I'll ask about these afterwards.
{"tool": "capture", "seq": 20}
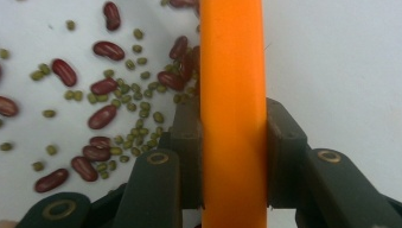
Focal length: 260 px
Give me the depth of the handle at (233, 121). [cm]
~7.1 centimeters
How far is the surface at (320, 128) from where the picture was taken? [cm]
~17.3 centimeters
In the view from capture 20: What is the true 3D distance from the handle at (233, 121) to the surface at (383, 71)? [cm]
~18.6 centimeters
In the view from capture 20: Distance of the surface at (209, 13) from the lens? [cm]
~7.5 centimeters
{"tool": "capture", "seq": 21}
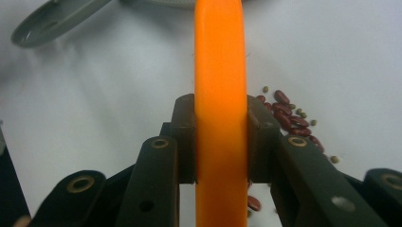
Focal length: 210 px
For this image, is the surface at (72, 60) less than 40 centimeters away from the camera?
Yes
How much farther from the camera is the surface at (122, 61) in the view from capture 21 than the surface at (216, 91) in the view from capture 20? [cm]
13.0 centimeters
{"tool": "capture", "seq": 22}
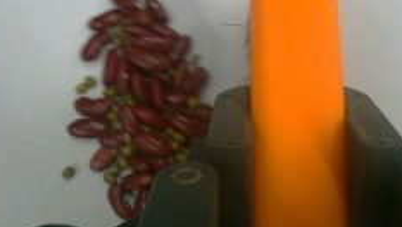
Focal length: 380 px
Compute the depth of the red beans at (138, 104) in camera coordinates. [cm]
~16.6 centimeters
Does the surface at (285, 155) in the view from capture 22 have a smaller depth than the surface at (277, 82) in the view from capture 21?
Yes
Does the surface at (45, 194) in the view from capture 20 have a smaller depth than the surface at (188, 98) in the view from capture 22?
Yes
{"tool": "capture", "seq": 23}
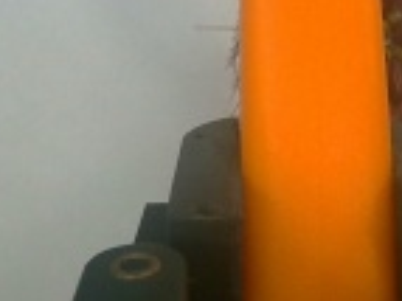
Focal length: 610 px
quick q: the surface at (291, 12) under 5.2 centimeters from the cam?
No
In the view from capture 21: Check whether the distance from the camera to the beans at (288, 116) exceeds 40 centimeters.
No
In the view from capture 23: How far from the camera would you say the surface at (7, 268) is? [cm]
~20.1 centimeters
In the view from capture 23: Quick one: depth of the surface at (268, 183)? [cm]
~8.2 centimeters
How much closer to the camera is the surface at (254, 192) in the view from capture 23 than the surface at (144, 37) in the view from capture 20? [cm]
6.8 centimeters
